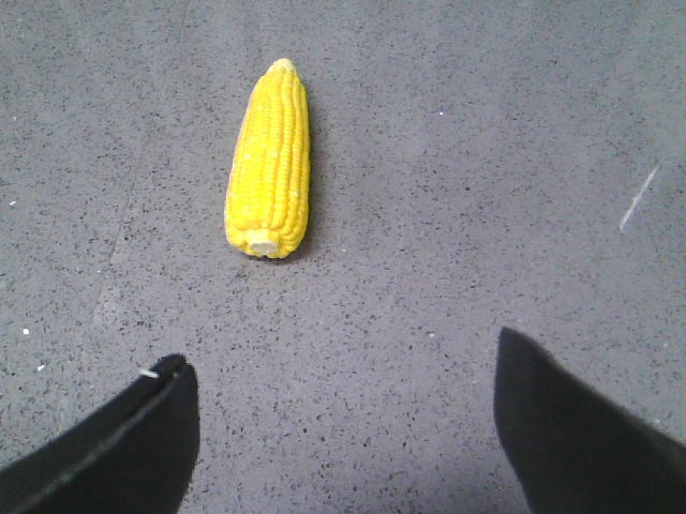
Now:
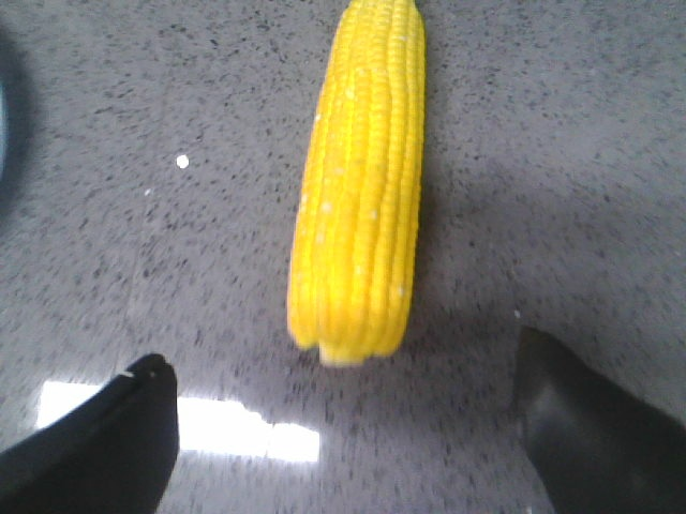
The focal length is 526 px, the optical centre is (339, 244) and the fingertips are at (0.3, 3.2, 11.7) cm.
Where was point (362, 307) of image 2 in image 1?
[271, 198]
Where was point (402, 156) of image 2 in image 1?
[293, 133]
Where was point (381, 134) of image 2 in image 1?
[278, 120]
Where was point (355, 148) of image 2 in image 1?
[263, 128]
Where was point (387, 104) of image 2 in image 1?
[281, 109]
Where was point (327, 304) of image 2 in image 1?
[248, 199]
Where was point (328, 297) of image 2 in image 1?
[249, 195]
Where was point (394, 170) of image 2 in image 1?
[288, 138]
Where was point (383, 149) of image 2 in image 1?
[280, 127]
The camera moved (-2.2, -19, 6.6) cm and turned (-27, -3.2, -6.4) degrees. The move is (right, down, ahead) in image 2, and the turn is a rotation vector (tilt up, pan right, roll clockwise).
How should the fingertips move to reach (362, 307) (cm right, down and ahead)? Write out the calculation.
In image 1: (271, 198)
Lens distortion: small
With the camera's turn undone = (271, 198) rotated by (27, 3.2, 6.4) degrees = (314, -91)
Disparity in y = -91 − 307 = -398 px
Pixels from centre = -91 − 244 = -335 px
Depth = (focal length × move down − pixels from centre × move ahead) / disparity = (526 × (-19) − (-335) × 6.6) / (-398) = (-9994 − (-2211)) / (-398) = -7783 / (-398) = 19.6 cm
Right of the camera = (x − centre x) × depth / focal length = (362 − 339) × 19.6 / 526 = 0.9 cm
Down from the camera = (y − centre y) × depth / focal length = (307 − 244) × 19.6 / 526 = 2.3 cm
From the fingertips = (right, down, depth) − fingertips = (0.9, 2.3, 19.6) − (0.3, 3.2, 11.7) = (0.6, -0.9, 7.9) cm
Between the fingers? no
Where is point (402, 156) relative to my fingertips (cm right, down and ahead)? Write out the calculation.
In image 1: (293, 133)
Lens distortion: small
With the camera's turn undone = (293, 133) rotated by (27, 3.2, 6.4) degrees = (347, -184)
Disparity in y = -184 − 156 = -340 px
Pixels from centre = -184 − 244 = -428 px
Depth = (focal length × move down − pixels from centre × move ahead) / disparity = (526 × (-19) − (-428) × 6.6) / (-340) = (-9994 − (-2824.8)) / (-340) = -7169.2 / (-340) = 21.1 cm
Right of the camera = (x − centre x) × depth / focal length = (402 − 339) × 21.1 / 526 = 2.5 cm
Down from the camera = (y − centre y) × depth / focal length = (156 − 244) × 21.1 / 526 = -3.5 cm
From the fingertips = (right, down, depth) − fingertips = (2.5, -3.5, 21.1) − (0.3, 3.2, 11.7) = (2.2, -6.7, 9.4) cm
Between the fingers? no
